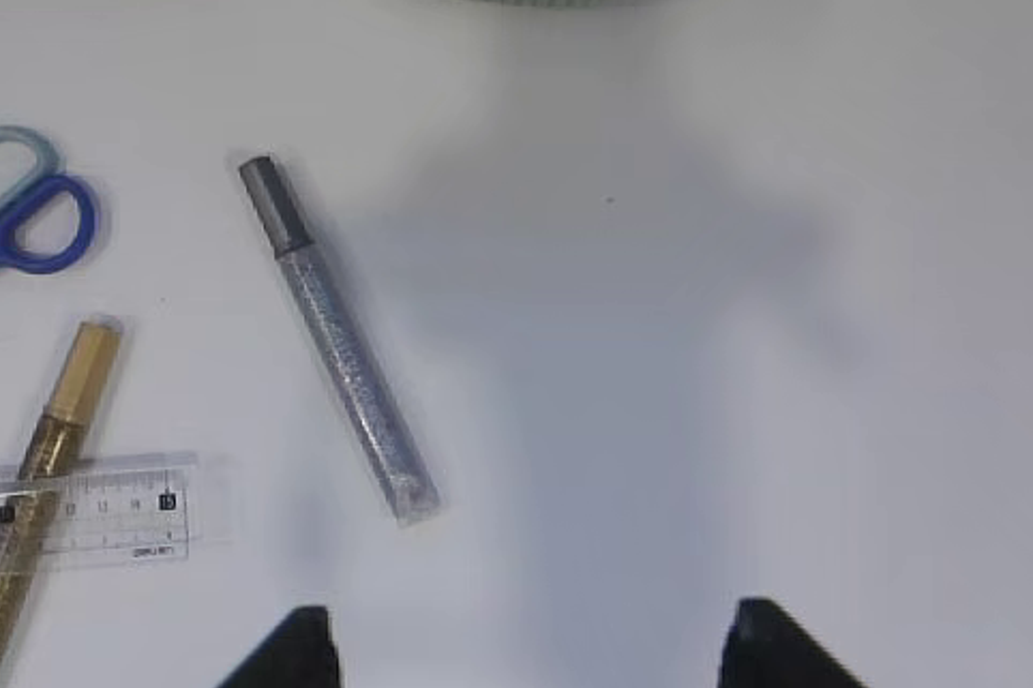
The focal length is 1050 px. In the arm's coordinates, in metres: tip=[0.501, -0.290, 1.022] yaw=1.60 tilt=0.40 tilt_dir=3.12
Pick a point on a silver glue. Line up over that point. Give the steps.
Silver glue: pixel (339, 346)
Where the gripper would land: (498, 465)
Gap right in the image ≈ -0.051 m
Gap up in the image ≈ 0.040 m
Image right, in the arm's axes = (cos(yaw), sin(yaw)) = (cos(1.60), sin(1.60)) = (-0.029, 1.000)
Image up, in the arm's axes = (-sin(yaw), cos(yaw)) = (-1.000, -0.029)
Move = gap right * image right + gap up * image up = -0.051 * (-0.029, 1.000) + 0.040 * (-1.000, -0.029) = (-0.039, -0.052) m
Goal = tip + move = (0.501, -0.290) + (-0.039, -0.052) = (0.462, -0.342) m
Distance to move = sqrt((-0.039)^2 + (-0.052)^2) = 0.065 m
Already lined up (within 0.02 m)? 0.065 >= 0.02, so no
